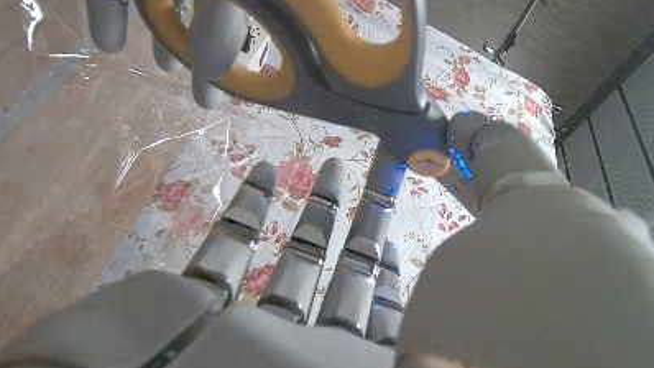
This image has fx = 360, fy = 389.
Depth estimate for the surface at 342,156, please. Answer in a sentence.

In this image, the depth of the surface at 342,156 is roughly 0.769 metres.

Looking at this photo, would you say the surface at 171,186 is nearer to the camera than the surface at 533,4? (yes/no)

Yes.

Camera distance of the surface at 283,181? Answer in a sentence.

The camera depth at the surface at 283,181 is 0.703 metres.

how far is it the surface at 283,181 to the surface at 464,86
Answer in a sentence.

The actual distance between the surface at 283,181 and the surface at 464,86 is close to 0.597 metres.

